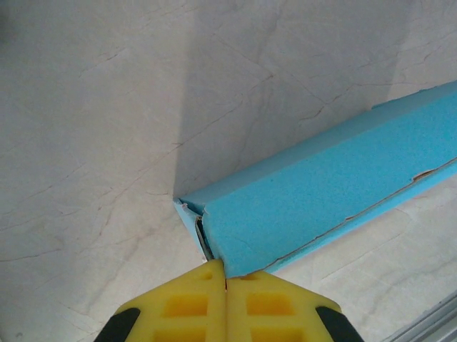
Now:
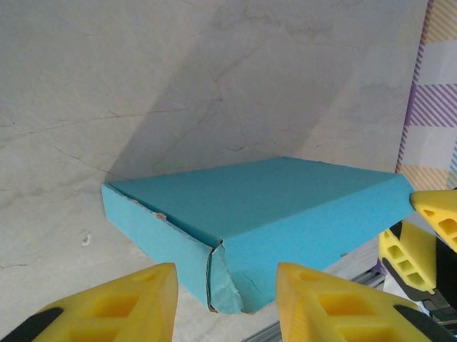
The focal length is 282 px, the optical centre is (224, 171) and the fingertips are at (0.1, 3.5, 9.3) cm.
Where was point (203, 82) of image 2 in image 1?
[245, 70]
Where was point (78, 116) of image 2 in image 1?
[151, 160]
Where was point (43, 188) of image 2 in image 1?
[153, 228]
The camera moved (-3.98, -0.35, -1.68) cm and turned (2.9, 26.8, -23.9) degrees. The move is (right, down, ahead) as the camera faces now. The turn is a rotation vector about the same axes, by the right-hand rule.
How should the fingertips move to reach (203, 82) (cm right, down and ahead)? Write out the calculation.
Match in image 1: (245, 70)
Lens distortion: small
Corrected for the turn = (245, 70) rotated by (-2.9, -26.8, 23.9) degrees = (151, 71)
Parallax in x = 151 - 203 = -52 px
Pixels from centre = 151 - 224 = -73 px
Depth = (focal length × move right - pixels from centre × move ahead) / parallax = (282 × (-3.98) - (-73) × (-1.68)) / (-52) = (-1122.36 - 122.64) / (-52) = -1245 / (-52) = 23.9 cm
Right of the camera = (x - centre x) × depth / focal length = (203 - 224) × 23.9 / 282 = -1.8 cm
Down from the camera = (y - centre y) × depth / focal length = (82 - 171) × 23.9 / 282 = -7.5 cm
Offset = (right, down, depth) - fingertips = (-1.8, -7.5, 23.9) - (0.1, 3.5, 9.3) = (-1.9, -11.0, 14.6) cm
Would closing now pinch that exact spot? no
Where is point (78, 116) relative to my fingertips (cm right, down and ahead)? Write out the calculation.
Match in image 1: (151, 160)
Lens distortion: small
Corrected for the turn = (151, 160) rotated by (-2.9, -26.8, 23.9) degrees = (-6, 104)
Parallax in x = -6 - 78 = -84 px
Pixels from centre = -6 - 224 = -230 px
Depth = (focal length × move right - pixels from centre × move ahead) / parallax = (282 × (-3.98) - (-230) × (-1.68)) / (-84) = (-1122.36 - 386.4) / (-84) = -1508.76 / (-84) = 18.0 cm
Right of the camera = (x - centre x) × depth / focal length = (78 - 224) × 18.0 / 282 = -9.3 cm
Down from the camera = (y - centre y) × depth / focal length = (116 - 171) × 18.0 / 282 = -3.5 cm
Offset = (right, down, depth) - fingertips = (-9.3, -3.5, 18.0) - (0.1, 3.5, 9.3) = (-9.4, -7.0, 8.7) cm
Would closing now pinch that exact spot? no
